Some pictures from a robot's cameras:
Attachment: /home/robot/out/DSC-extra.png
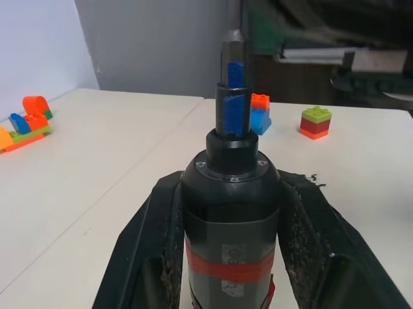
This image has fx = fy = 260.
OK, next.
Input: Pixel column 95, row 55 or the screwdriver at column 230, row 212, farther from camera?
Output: Pixel column 95, row 55, it's more distant.
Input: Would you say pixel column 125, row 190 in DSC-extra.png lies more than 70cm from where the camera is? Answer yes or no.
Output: no
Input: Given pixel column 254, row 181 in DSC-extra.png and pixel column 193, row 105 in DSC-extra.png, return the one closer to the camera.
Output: That would be pixel column 254, row 181 in DSC-extra.png.
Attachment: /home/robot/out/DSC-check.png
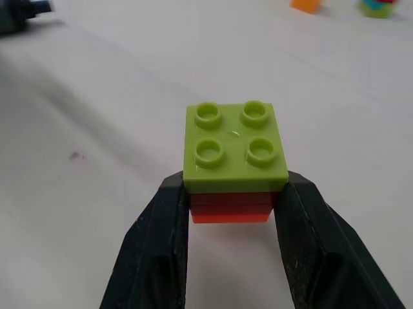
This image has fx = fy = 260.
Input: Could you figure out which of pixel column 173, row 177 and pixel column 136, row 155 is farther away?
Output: Pixel column 136, row 155 is farther.
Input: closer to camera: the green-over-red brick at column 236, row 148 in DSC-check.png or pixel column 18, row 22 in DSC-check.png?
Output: Looks like the green-over-red brick at column 236, row 148 in DSC-check.png.
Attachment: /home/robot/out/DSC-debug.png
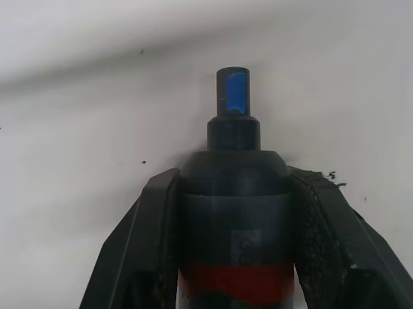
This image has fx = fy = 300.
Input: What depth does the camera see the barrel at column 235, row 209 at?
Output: Looks like 7.6cm.
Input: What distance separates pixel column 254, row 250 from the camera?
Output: It's about 7.6cm away.
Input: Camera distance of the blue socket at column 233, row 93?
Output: Looks like 9.4cm.
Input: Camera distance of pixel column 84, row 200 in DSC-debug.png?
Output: That's 10.2cm.
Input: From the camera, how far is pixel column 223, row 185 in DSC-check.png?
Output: I'd estimate 8.0cm.
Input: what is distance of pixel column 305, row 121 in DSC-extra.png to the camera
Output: The depth is 38.6cm.
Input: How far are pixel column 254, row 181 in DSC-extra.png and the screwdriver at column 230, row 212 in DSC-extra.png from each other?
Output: Straight line: 1.1cm.
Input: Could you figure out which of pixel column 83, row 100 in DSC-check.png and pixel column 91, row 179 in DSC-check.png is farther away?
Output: Pixel column 83, row 100 in DSC-check.png sits farther back.
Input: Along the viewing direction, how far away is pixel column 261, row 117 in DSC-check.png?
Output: It's roughly 8.7cm from the lens.
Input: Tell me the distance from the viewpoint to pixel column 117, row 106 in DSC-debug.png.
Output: I'd say 10.5cm.
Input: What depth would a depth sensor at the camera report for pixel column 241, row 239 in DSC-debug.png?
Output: Roughly 7.6cm from the viewpoint.
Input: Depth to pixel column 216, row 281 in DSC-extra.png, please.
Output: I'd estimate 8.7cm.
